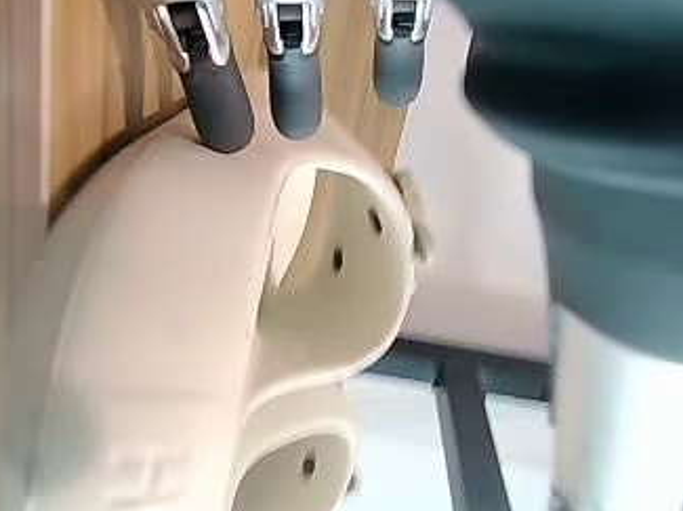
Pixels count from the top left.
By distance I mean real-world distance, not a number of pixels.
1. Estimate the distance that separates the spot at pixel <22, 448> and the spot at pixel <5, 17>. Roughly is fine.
0.06 m
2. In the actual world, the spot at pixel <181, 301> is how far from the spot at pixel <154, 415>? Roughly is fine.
0.02 m
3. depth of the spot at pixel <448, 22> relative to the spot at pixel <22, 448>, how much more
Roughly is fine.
0.23 m
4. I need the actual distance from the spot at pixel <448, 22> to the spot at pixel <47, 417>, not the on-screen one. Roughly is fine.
0.28 m
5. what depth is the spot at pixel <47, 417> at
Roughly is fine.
0.08 m
